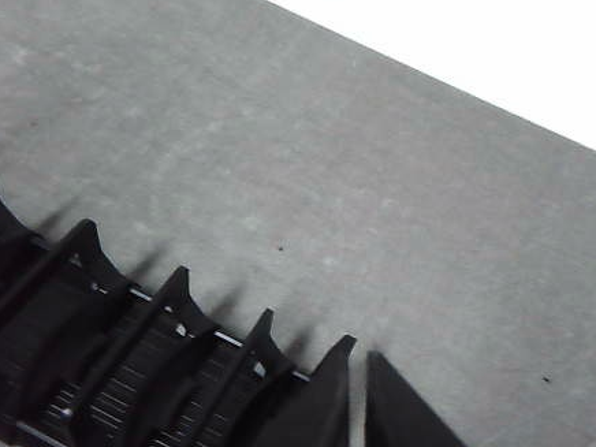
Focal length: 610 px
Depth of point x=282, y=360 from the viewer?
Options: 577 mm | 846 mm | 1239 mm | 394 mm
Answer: 394 mm
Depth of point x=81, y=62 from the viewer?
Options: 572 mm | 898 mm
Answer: 572 mm
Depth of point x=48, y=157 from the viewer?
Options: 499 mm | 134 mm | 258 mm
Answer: 499 mm
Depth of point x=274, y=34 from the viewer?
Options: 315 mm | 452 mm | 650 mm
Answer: 650 mm
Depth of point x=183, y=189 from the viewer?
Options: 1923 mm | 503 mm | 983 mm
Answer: 503 mm
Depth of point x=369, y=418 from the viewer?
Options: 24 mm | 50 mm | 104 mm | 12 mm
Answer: 104 mm
